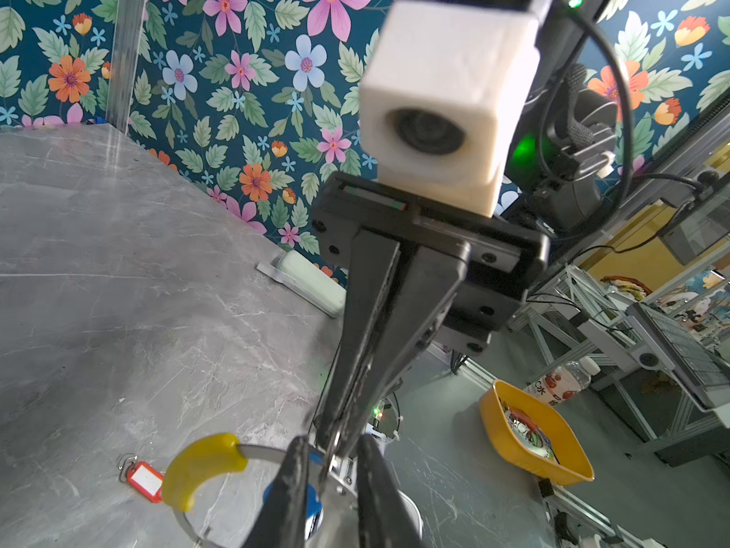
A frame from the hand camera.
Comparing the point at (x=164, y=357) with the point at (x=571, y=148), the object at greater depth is the point at (x=164, y=357).
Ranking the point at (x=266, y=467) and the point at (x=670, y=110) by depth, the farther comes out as the point at (x=670, y=110).
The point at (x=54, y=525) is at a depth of 25 cm.
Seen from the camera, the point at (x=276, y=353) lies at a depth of 51 cm.
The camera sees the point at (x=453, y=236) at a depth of 13 cm.
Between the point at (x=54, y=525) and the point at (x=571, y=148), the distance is 50 cm.
